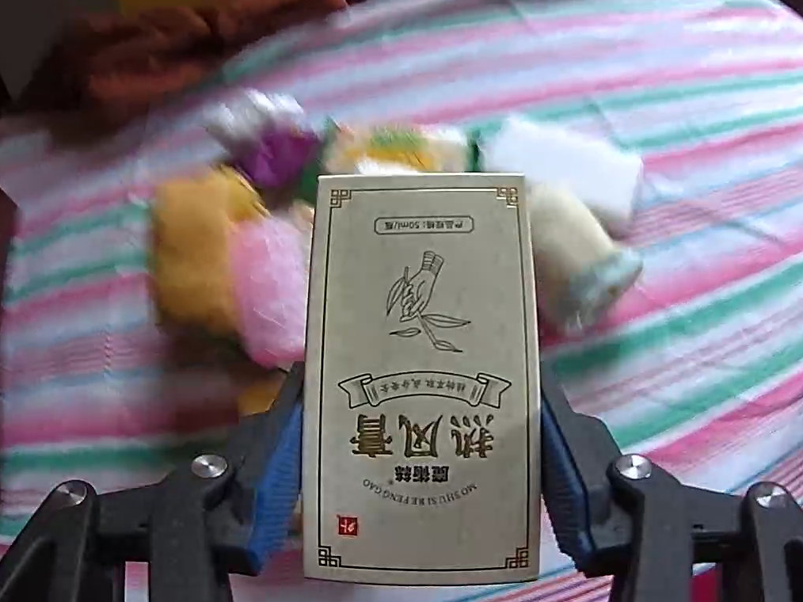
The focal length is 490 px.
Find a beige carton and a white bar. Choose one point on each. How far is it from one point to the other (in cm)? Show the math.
Beige carton: at (423, 371), depth ≈ 9.7 cm
White bar: at (557, 165), depth ≈ 29.7 cm
Difference across the image ≈ 11.5 cm
Depth difference = 29.7 - 9.7 = 20.0 cm
Total distance = √(difference across the image² + depth difference²) = √(11.5² + 20.0²) = 23.1 cm
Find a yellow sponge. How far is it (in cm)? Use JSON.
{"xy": [193, 260], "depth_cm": 20.1}
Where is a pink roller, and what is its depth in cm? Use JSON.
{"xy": [272, 292], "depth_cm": 21.6}
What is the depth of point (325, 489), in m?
0.091
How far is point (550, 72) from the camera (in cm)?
37.6
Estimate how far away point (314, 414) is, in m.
0.096
